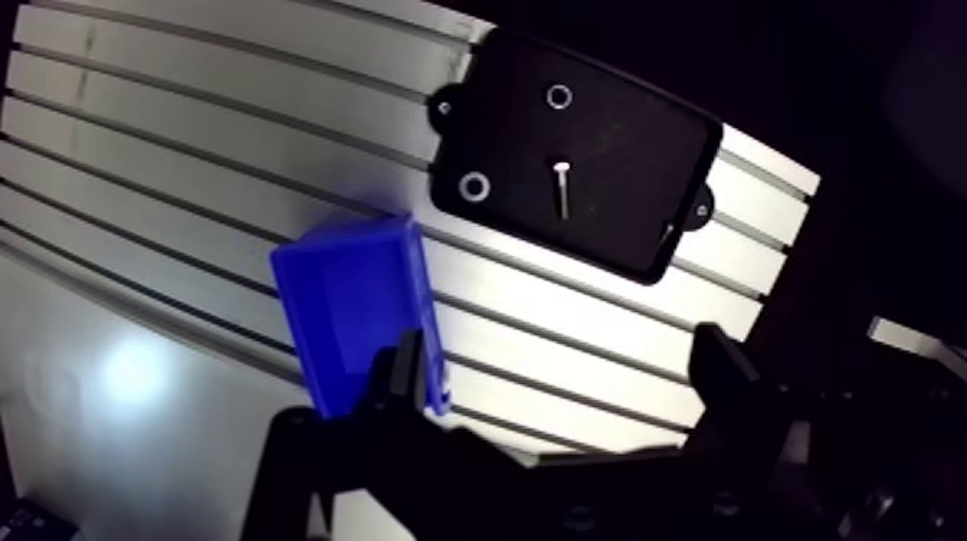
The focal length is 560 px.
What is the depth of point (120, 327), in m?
0.48
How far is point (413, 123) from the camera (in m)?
0.42
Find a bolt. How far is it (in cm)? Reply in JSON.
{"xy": [561, 170], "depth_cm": 40.8}
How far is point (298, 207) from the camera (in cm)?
44.5
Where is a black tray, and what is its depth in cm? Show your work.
Location: (625, 160)
Opposite edges: (531, 241), (596, 62)
Apparent size = √((596 - 531)² + (241 - 62)²) = 190 px
Real size ≈ 15.1 cm
Depth = focal length × real size / apparent size = 560 × 15.1 / 190 = 44.5 cm
